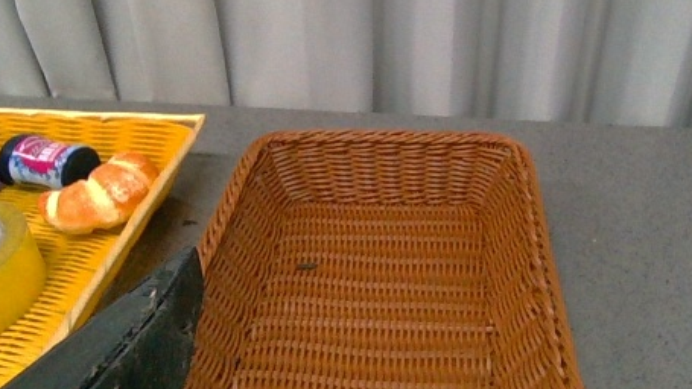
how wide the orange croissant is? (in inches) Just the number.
1.8
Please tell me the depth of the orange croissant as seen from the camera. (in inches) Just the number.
19.5
